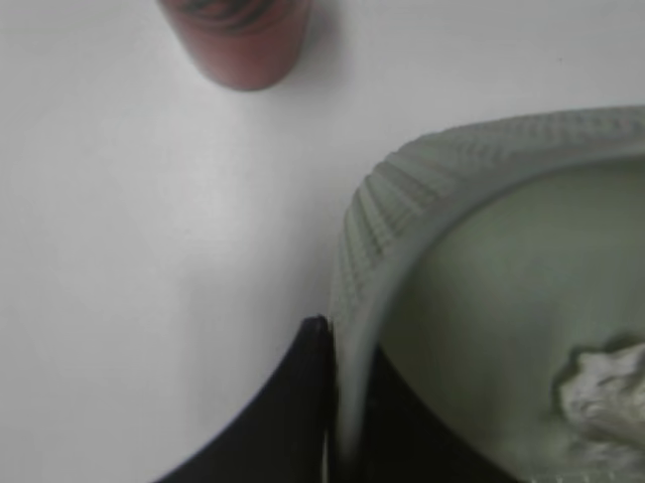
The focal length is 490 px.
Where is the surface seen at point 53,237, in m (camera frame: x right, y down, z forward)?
(-0.122, 0.005, 0.224)

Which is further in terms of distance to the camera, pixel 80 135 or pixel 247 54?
pixel 80 135

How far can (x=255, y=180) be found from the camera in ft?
0.76

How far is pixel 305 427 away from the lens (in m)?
0.08

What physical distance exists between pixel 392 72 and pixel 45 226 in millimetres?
173

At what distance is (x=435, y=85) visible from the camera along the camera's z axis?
0.24 m

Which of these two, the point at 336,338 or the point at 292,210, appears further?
the point at 292,210

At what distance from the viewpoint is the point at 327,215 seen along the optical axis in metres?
0.23

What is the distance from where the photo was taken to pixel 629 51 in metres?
0.24

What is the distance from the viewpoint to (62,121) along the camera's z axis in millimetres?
222

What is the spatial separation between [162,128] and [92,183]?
40 millimetres

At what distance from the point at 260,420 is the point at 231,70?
16.0 cm

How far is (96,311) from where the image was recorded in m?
0.23

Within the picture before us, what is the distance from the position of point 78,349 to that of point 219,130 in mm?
119

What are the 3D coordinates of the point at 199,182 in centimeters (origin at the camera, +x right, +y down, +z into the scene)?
(-5.8, -2.1, 22.9)

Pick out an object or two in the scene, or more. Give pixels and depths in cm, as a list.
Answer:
- red can [238,40]: 17.3 cm

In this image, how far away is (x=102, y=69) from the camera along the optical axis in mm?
222

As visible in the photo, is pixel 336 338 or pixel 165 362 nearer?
pixel 336 338
